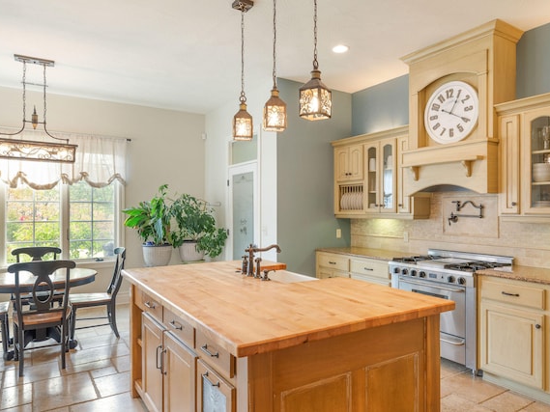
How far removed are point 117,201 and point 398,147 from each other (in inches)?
160

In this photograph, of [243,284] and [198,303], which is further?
[243,284]

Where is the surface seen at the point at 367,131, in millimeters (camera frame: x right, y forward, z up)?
(1210, 5113, 969)

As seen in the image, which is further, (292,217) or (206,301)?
(292,217)

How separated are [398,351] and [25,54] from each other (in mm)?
4435

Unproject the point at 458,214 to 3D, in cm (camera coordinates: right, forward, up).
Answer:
(189, 403, -9)

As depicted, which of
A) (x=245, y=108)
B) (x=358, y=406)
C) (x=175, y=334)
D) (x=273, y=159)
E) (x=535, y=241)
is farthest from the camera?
(x=273, y=159)

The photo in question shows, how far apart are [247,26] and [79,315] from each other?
429 centimetres

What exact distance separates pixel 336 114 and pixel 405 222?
1.71 meters

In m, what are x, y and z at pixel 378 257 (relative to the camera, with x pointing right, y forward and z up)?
(1.12, 4.24, -0.55)

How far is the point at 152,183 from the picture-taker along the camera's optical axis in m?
6.16

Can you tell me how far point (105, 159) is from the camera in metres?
5.71

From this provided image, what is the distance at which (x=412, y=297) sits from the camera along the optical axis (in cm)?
204

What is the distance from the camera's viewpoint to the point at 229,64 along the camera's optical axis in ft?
14.2

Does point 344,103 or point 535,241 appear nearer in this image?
point 535,241

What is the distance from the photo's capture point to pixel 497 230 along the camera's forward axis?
3.68 m

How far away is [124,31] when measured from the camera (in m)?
3.50

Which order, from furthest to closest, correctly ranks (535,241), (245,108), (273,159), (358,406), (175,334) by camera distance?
(273,159)
(535,241)
(245,108)
(175,334)
(358,406)

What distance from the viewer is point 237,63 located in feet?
14.0

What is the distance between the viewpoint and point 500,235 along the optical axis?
3.66 m

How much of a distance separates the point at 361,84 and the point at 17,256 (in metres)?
4.67

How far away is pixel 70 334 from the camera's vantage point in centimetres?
410

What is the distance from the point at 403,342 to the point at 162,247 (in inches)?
173
